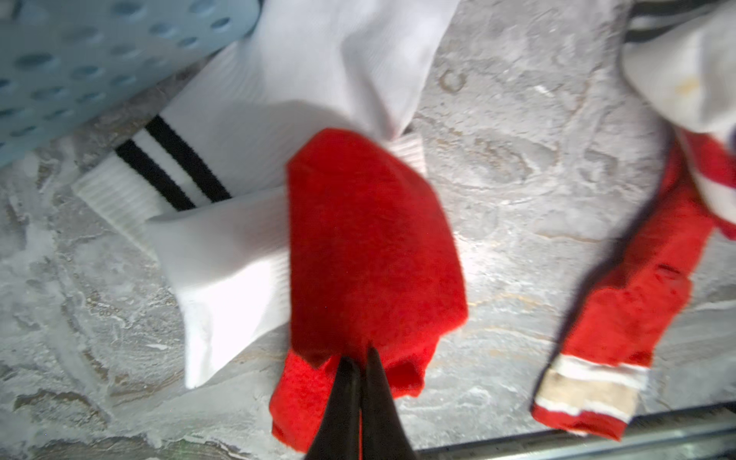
1. between the spot at pixel (x=649, y=364) and the spot at pixel (x=222, y=333) which is further from camera
the spot at pixel (x=649, y=364)
2. The spot at pixel (x=171, y=390) or the spot at pixel (x=272, y=18), which one's closer?
the spot at pixel (x=272, y=18)
3. Estimate how far the marble table at (x=517, y=159) lies from the white black-striped sock at (x=222, y=132) in the physical scene. (in centimeters)
16.4 cm
4. Need the closer of the marble table at (x=517, y=159) and the spot at pixel (x=439, y=36) to the camera.
the spot at pixel (x=439, y=36)
5. From this vantage point, how far off is the white black-striped sock at (x=222, y=132)? (in centimeters)
13.2 cm
